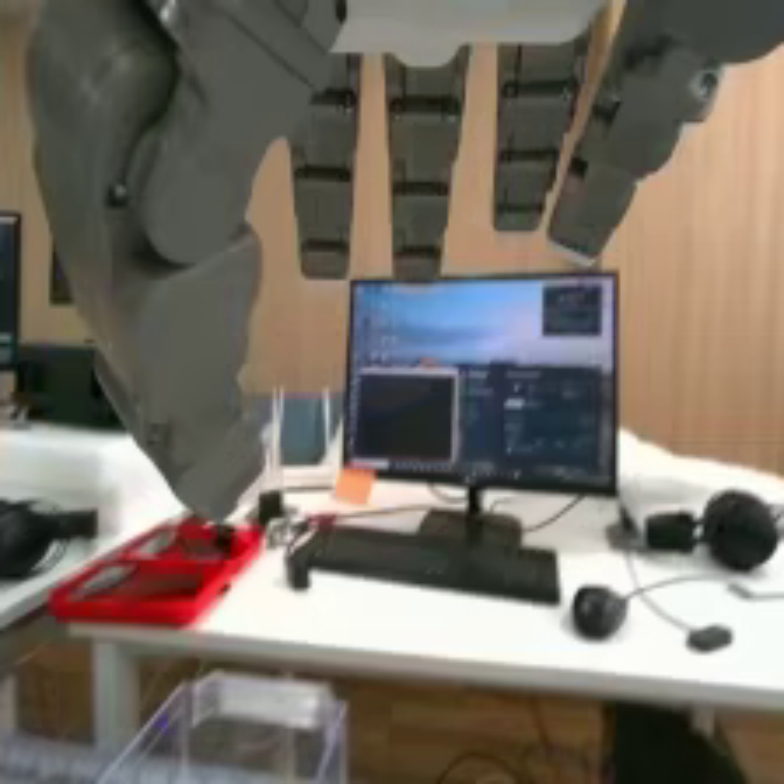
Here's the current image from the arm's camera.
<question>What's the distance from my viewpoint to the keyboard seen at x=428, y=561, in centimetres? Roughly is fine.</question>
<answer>81</answer>
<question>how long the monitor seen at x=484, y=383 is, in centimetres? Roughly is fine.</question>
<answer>53</answer>
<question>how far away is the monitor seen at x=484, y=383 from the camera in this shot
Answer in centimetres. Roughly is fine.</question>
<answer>96</answer>
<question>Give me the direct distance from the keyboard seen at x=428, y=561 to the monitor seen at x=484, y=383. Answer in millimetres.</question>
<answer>302</answer>
